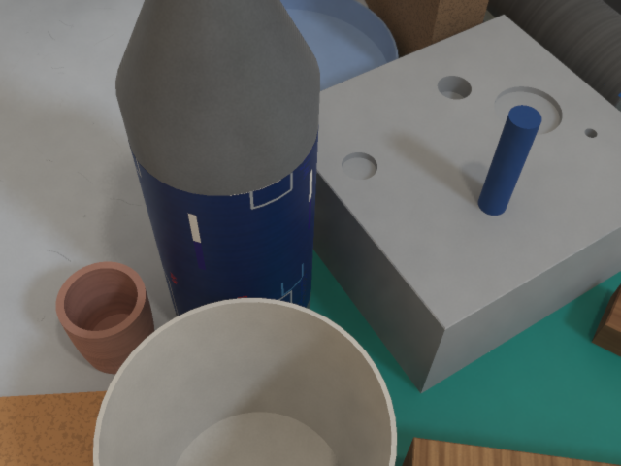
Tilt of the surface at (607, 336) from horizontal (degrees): 90
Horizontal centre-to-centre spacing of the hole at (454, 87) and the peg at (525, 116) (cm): 7.3
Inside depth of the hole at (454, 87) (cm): 1.1
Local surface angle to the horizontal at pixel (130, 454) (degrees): 86
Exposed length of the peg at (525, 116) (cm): 5.3
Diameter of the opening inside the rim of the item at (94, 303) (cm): 3.1
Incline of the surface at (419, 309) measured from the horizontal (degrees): 90
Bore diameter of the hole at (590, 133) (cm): 0.6
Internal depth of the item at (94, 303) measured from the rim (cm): 3.8
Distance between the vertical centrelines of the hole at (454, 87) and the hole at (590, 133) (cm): 6.8
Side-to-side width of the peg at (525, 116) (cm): 1.2
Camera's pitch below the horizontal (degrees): 55
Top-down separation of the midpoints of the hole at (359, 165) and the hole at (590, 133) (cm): 11.3
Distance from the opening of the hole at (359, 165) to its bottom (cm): 0.4
